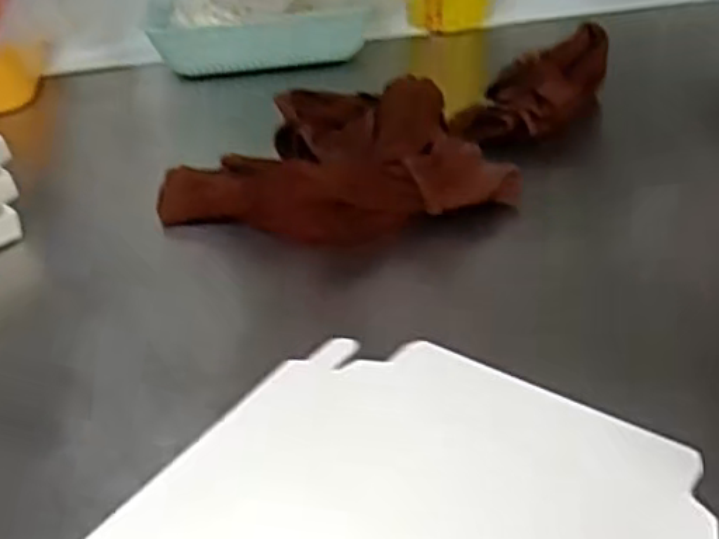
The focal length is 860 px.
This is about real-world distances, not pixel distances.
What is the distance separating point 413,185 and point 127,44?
18.50 inches

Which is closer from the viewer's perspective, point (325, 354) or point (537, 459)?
point (537, 459)

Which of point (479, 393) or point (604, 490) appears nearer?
point (604, 490)

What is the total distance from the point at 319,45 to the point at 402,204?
12.76 inches

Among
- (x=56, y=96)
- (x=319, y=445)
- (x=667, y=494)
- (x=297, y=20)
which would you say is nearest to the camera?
(x=667, y=494)

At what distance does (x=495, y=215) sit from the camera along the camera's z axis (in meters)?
0.610

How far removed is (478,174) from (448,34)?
35.9cm

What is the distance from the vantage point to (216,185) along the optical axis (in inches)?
24.11

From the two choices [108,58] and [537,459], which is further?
[108,58]

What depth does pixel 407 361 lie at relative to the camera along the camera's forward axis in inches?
18.88

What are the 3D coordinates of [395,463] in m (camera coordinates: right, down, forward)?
(0.018, 0.099, 0.441)

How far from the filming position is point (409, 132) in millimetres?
656

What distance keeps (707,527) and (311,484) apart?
18.4 cm

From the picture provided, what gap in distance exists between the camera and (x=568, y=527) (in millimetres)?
409

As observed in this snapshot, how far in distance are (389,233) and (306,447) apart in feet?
0.623

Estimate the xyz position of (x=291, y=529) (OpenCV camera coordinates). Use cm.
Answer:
(-3.3, 12.6, 41.7)

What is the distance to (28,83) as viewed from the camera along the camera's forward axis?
0.819 metres

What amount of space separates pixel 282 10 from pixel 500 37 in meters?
0.243

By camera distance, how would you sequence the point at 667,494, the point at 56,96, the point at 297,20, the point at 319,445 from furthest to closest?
1. the point at 56,96
2. the point at 297,20
3. the point at 319,445
4. the point at 667,494

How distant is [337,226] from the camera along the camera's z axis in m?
0.574

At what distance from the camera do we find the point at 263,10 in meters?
0.810

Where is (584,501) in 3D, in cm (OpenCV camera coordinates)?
(10.7, 11.0, 41.2)

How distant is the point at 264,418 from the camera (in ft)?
1.473
